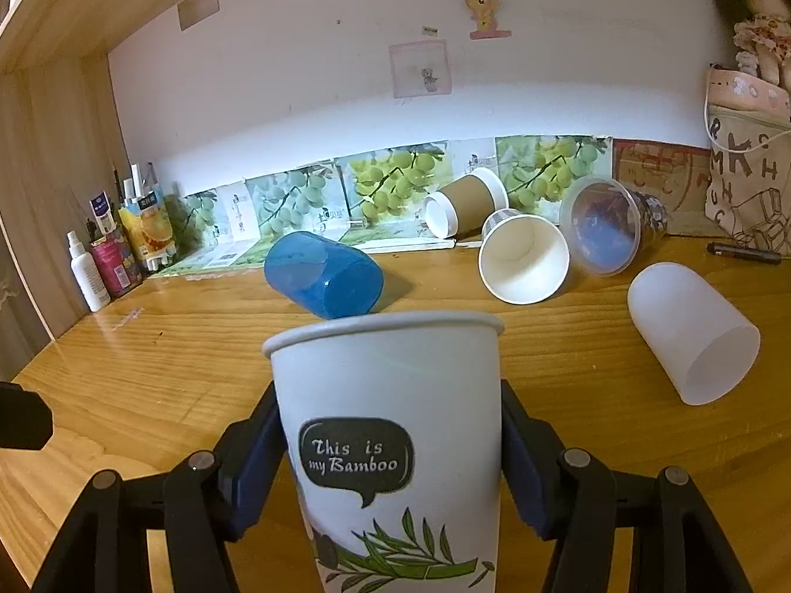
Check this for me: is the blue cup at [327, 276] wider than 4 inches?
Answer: no
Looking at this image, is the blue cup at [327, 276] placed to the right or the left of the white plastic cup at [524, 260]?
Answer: left
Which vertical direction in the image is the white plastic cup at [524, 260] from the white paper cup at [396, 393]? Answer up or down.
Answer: up
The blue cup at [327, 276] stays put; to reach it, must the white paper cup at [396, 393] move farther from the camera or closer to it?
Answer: farther
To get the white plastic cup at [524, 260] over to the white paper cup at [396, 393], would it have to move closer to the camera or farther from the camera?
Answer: closer
